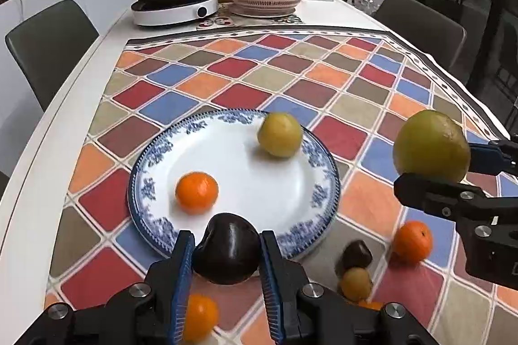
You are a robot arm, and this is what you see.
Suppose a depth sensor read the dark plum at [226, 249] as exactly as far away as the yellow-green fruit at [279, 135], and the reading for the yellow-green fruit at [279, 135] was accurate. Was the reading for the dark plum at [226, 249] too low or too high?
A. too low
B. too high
B
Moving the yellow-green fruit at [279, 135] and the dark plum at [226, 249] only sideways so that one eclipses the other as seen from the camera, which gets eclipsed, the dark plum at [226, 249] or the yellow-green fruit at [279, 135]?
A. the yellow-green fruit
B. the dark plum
A
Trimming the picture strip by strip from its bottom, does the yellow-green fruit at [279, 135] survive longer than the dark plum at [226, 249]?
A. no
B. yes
B
